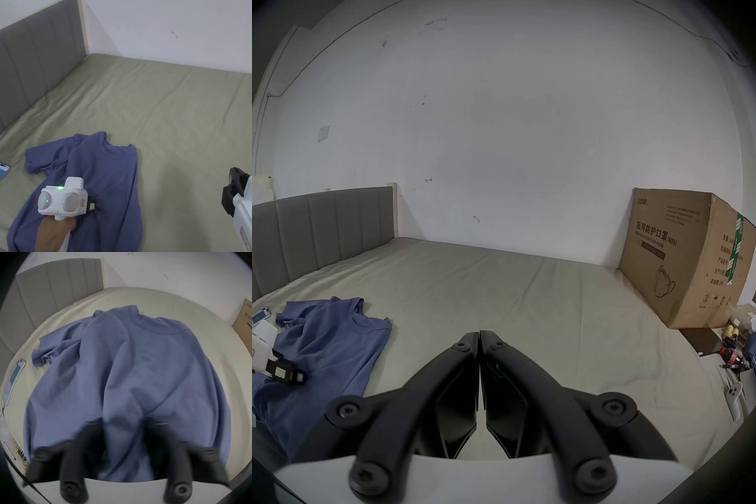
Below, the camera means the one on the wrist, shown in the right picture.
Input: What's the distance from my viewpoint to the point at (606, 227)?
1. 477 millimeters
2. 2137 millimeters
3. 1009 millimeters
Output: 3
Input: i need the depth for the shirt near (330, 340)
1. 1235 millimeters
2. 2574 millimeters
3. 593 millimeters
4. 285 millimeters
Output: 4
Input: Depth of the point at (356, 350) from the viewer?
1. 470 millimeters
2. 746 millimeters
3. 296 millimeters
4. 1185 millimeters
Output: 3
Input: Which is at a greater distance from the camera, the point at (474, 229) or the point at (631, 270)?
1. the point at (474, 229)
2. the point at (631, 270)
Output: 1
